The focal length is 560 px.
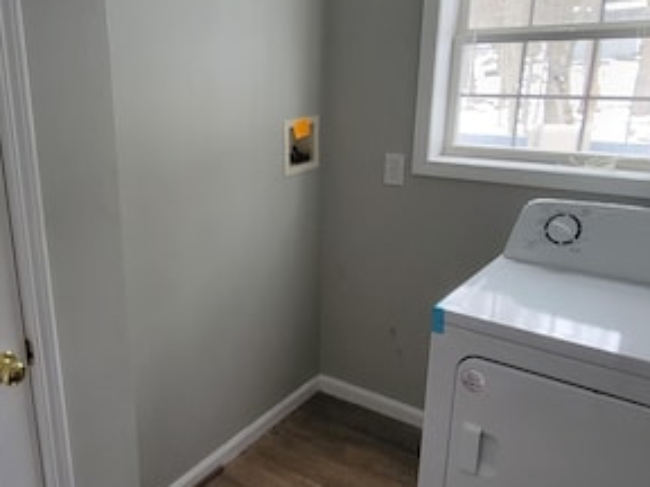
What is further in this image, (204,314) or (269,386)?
(269,386)

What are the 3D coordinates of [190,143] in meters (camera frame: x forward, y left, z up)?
(1.78, 0.45, 0.33)

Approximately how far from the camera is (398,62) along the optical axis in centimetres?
225

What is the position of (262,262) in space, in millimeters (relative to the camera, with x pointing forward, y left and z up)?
(2252, 273, -73)

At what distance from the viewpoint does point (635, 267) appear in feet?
5.82

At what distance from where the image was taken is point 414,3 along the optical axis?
216 cm

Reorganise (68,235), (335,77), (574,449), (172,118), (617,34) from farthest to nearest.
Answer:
(335,77), (617,34), (172,118), (574,449), (68,235)

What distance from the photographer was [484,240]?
88.8 inches

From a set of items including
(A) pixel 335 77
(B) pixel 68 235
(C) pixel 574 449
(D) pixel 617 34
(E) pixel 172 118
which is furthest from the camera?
(A) pixel 335 77

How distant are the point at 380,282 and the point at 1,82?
5.95ft

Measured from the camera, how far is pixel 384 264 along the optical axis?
8.11 feet

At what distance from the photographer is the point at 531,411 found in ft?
4.75

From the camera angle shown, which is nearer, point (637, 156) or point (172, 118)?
point (172, 118)

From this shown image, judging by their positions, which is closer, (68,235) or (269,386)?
(68,235)

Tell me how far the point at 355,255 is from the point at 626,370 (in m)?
1.30

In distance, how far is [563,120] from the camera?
2148mm

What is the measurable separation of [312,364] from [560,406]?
1457 millimetres

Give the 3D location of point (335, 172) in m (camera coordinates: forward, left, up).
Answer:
(2.48, -0.01, 0.31)

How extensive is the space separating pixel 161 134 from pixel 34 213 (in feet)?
2.20

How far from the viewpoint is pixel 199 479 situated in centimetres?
210

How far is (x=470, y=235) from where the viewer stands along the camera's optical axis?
2.28m

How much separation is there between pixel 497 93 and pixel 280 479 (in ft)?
5.37

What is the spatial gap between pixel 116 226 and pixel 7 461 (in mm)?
571
